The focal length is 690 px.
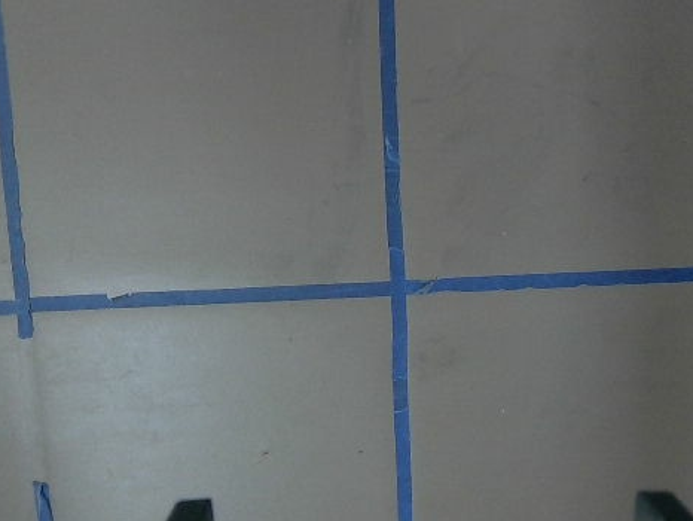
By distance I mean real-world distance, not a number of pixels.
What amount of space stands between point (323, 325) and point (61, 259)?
0.175m

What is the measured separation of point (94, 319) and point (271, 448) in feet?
0.479

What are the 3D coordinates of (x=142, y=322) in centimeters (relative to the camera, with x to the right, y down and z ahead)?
(-13.5, 4.1, 46.1)

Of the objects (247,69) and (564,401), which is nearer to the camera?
(247,69)

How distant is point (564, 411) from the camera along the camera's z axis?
1.535 feet

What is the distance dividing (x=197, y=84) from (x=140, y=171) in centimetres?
6.7

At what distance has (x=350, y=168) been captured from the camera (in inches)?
17.55

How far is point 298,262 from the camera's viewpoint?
0.455 m

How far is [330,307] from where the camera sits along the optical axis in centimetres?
45.9

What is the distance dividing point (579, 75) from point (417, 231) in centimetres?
14.3

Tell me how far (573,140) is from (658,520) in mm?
347

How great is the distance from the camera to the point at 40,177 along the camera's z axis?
1.471 feet

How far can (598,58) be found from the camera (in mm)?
434

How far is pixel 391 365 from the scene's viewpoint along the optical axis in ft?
1.523

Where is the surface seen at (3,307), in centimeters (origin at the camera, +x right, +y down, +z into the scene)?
(-22.4, 3.1, 46.0)

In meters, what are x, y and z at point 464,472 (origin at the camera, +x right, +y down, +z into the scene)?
(0.082, 0.146, 0.475)

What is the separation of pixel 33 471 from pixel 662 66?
0.495 metres

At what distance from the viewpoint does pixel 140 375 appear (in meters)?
0.467

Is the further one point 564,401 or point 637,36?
point 564,401

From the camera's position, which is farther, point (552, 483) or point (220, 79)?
point (552, 483)

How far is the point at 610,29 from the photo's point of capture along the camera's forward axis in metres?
0.432
